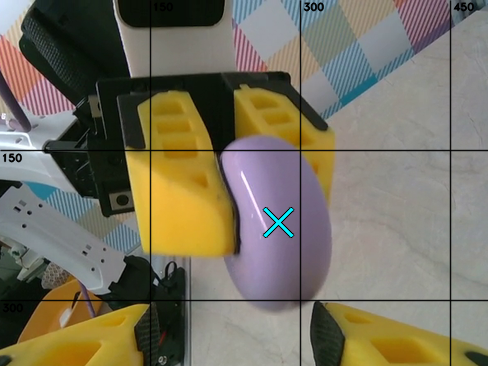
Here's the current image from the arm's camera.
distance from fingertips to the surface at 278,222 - 1.5 inches
